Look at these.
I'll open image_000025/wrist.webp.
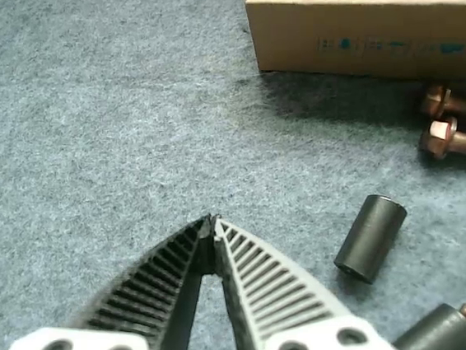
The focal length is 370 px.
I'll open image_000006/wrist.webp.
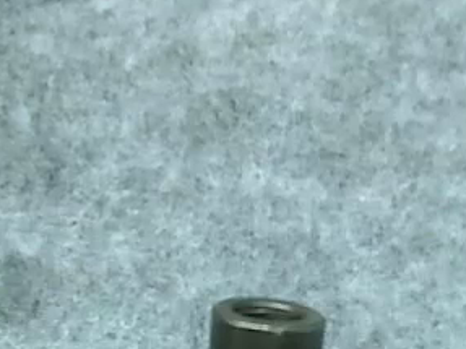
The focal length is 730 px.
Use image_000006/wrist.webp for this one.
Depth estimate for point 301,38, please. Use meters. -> about 0.150 meters
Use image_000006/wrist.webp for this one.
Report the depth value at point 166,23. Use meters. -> about 0.159 meters
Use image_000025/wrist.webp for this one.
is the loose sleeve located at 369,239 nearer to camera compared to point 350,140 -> yes
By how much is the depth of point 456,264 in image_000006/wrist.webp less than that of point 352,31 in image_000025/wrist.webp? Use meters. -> 0.030 meters
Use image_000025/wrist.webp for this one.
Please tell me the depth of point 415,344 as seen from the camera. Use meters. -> about 0.137 meters
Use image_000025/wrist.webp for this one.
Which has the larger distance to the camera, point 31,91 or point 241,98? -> point 31,91
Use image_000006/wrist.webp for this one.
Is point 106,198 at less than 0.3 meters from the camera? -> yes
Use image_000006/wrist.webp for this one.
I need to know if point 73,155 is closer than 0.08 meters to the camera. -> no
